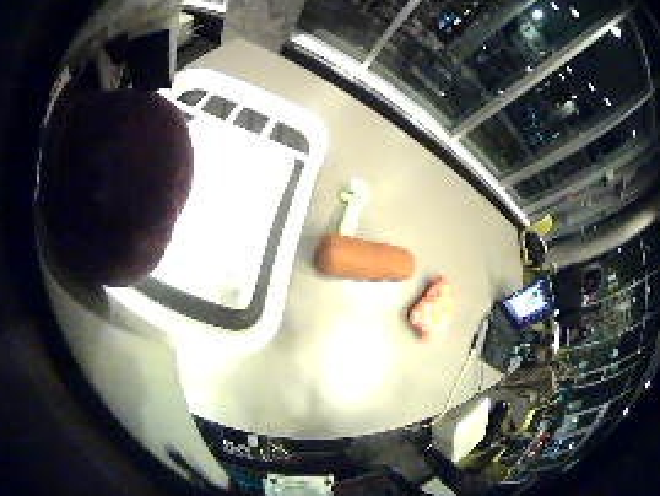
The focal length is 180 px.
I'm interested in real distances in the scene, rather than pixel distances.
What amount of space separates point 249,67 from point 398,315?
0.796 metres

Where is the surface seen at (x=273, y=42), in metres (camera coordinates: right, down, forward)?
(-0.515, -1.376, 0.774)

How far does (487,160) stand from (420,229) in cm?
243.9

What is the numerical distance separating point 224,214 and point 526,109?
2.964 m

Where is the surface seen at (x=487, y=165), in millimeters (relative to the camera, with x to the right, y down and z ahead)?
(2118, -1008, 1737)

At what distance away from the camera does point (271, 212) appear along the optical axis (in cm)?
32.7

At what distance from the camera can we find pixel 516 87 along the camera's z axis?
65.4 cm

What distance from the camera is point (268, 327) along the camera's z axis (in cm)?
21.6

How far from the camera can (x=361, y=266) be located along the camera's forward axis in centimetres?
32.3

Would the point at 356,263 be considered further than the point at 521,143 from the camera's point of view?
No

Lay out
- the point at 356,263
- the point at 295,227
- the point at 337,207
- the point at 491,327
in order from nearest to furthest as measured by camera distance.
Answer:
the point at 295,227
the point at 356,263
the point at 337,207
the point at 491,327

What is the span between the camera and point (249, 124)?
308 millimetres

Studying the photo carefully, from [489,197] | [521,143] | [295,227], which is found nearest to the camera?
[295,227]

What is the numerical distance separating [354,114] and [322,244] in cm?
44.4

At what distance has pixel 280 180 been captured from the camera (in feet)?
1.117

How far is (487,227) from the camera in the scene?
2.266ft

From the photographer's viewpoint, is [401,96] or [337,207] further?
[401,96]

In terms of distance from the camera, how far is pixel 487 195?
2.284 m

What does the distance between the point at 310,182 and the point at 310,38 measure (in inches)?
72.05

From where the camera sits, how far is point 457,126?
1403 mm

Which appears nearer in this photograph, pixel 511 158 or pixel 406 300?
pixel 406 300

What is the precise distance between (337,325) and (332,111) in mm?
553

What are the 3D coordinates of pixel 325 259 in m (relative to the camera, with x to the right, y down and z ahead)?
(-0.008, 0.018, 0.312)
